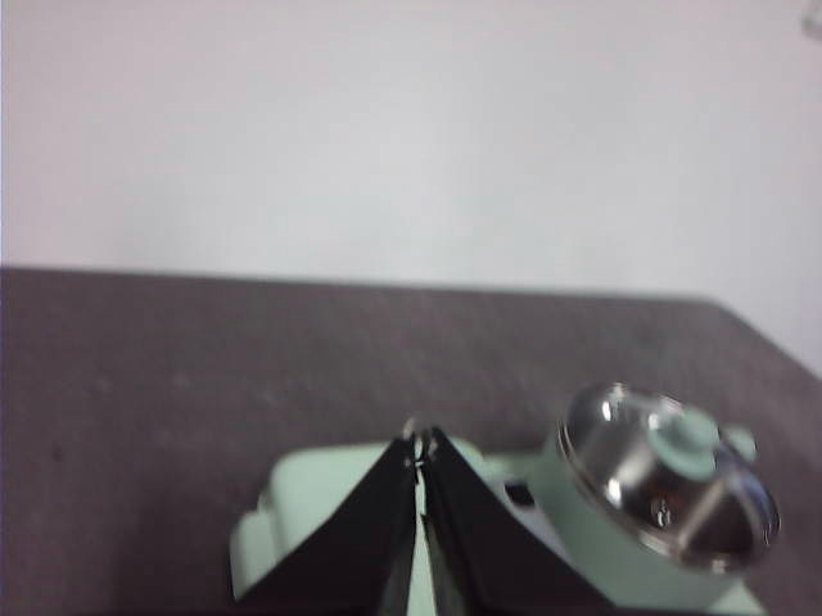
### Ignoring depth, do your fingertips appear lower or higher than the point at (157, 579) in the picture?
higher

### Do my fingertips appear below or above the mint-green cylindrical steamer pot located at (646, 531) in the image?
above

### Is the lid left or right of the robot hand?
right

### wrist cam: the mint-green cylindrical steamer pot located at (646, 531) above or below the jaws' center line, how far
down 0.180 meters

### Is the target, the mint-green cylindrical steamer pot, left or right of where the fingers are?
right

